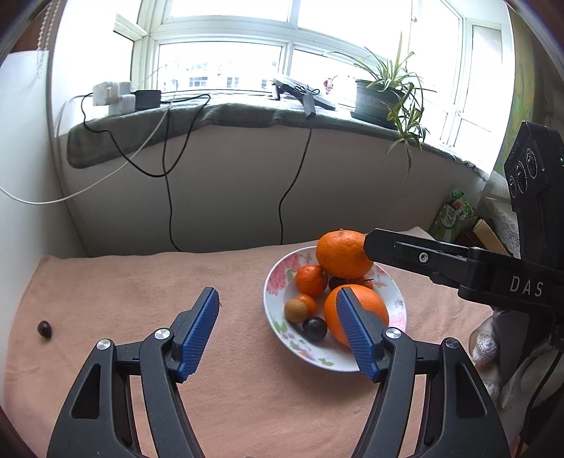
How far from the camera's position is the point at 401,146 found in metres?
0.465

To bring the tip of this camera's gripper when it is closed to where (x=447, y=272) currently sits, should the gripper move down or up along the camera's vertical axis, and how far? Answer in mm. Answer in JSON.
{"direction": "up", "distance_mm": 18}

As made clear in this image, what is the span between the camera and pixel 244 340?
0.213 metres

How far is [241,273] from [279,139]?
0.826 feet

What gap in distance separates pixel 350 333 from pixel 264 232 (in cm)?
41.6

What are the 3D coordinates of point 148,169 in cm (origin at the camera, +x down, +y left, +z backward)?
(-11.8, 23.6, -33.2)

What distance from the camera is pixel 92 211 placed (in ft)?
1.108

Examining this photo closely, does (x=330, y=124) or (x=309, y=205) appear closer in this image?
(x=330, y=124)

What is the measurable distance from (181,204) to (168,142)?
125 millimetres

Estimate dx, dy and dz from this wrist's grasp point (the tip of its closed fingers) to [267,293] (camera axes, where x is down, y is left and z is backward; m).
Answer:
(0.030, 0.011, -0.101)

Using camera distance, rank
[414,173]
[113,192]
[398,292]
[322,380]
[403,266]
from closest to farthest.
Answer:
[403,266]
[322,380]
[398,292]
[113,192]
[414,173]

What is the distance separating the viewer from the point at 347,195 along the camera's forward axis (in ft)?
1.656

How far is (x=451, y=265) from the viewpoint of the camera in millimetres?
70

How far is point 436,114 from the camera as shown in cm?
127.0

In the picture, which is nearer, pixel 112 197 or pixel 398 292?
pixel 398 292

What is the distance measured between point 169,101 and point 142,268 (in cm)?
35.0

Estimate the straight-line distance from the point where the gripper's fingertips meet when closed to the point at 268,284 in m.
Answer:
0.113

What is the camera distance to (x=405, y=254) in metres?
0.097

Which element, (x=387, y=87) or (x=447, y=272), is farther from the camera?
(x=387, y=87)

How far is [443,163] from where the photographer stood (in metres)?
0.547

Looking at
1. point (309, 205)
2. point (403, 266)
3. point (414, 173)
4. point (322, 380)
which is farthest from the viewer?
point (414, 173)

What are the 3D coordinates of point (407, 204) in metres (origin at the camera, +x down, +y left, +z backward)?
(-0.097, -0.419, -0.606)

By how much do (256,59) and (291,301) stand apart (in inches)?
46.08

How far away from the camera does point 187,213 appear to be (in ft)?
1.335

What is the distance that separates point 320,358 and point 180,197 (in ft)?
1.178

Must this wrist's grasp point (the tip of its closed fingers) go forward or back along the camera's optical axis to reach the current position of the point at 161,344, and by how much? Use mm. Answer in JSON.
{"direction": "back", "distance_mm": 64}

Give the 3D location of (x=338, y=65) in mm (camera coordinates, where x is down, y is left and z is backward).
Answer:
(-968, -346, -930)
